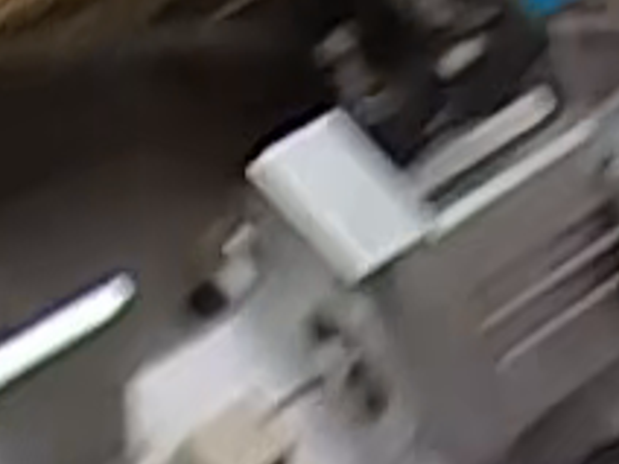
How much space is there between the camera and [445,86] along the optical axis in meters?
0.433

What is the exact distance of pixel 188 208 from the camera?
520 millimetres

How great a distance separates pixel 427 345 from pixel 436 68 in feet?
0.204

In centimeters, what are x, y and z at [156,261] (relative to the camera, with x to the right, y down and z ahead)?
(-4.1, 0.8, 53.6)

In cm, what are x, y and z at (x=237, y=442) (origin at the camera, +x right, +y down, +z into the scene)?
(-1.5, 4.4, 41.0)

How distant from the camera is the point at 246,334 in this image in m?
0.458

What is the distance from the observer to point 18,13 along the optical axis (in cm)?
40.3

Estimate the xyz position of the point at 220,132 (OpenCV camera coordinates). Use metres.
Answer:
(-0.022, -0.025, 0.488)

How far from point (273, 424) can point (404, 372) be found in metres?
0.030

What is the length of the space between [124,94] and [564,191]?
0.107m

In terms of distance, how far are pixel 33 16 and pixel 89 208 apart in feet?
0.356

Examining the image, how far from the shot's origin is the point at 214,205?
521 millimetres

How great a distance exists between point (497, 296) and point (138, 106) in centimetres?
10.4

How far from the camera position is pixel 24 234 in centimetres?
50.5

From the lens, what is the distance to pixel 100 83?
1.463 feet

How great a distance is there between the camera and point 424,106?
17.02 inches

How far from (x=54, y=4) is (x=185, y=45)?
45mm

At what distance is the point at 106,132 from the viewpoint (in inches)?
18.69
